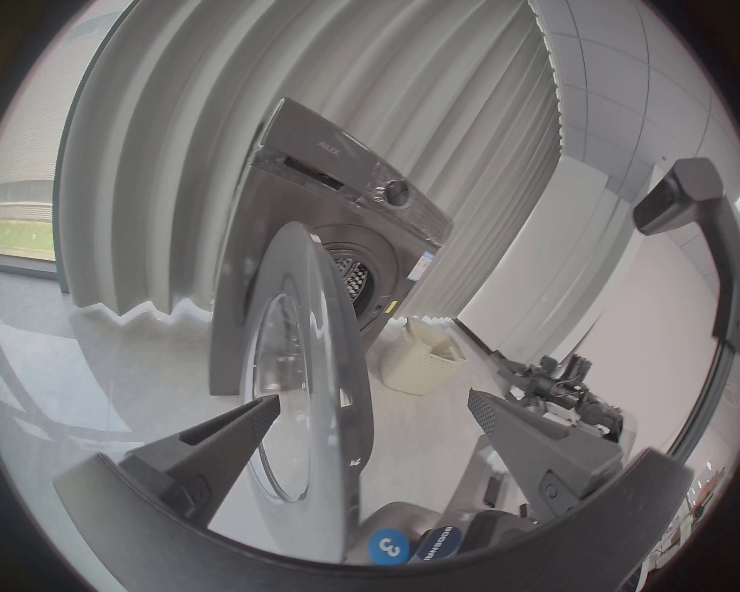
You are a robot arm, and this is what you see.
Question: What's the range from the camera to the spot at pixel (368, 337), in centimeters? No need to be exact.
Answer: 77 cm

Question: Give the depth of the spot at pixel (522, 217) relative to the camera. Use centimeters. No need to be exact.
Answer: 194 cm

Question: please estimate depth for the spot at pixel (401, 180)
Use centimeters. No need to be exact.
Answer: 41 cm

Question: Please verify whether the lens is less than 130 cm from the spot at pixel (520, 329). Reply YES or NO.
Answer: NO

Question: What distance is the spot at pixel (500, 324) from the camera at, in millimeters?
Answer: 2352 mm

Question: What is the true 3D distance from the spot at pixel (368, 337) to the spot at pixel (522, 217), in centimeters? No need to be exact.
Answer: 246 cm

